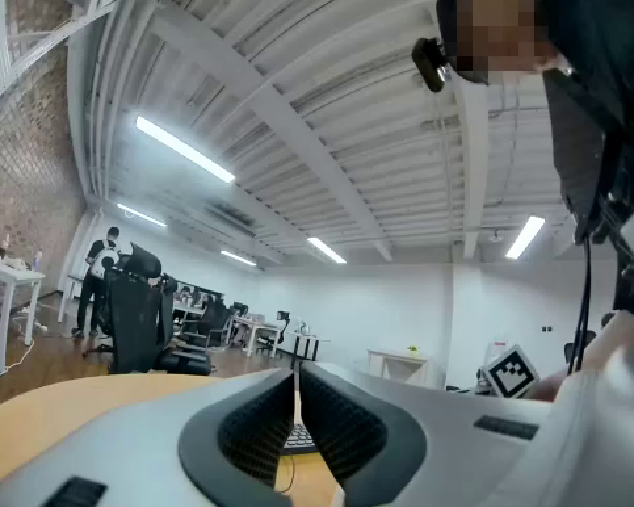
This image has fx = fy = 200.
Question: depth of the surface at column 419, row 347
In centimetres, please. Round it. Say it as you would aloud.
Answer: three hundred twenty-four centimetres

Question: The surface at column 232, row 124 to the surface at column 419, row 347, how far? In centimetres, please. Round it. Say it as you would aloud.
Answer: four hundred forty-four centimetres

Question: how far is the surface at column 226, row 364 from the surface at column 365, row 322 in real life
In centimetres, please. Round it. Say it as you would aloud.
Answer: two hundred seventy-two centimetres

Question: What is the depth value of the surface at column 446, row 318? In centimetres, please. Round it. Say it as you would aloud.
Answer: three hundred twenty-two centimetres

